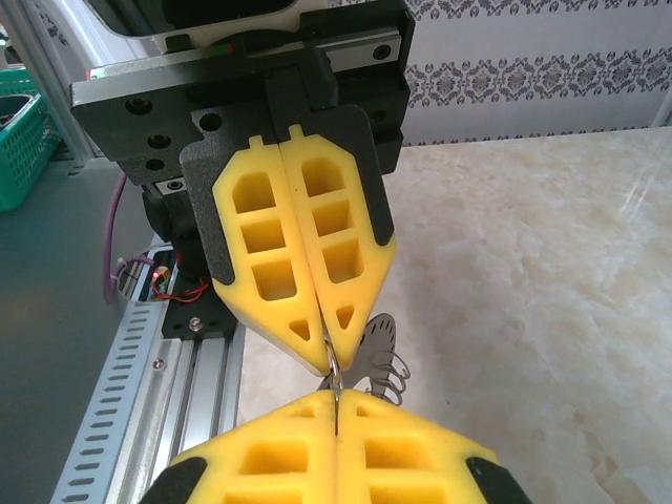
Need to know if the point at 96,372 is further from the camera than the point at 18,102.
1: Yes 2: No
2
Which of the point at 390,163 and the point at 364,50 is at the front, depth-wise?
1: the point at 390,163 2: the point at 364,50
2
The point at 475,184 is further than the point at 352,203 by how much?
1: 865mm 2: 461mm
2
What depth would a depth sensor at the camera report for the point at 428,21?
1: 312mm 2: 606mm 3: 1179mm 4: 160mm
2
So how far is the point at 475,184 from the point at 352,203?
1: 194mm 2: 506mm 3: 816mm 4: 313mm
2
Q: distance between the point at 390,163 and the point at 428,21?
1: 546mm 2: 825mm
1
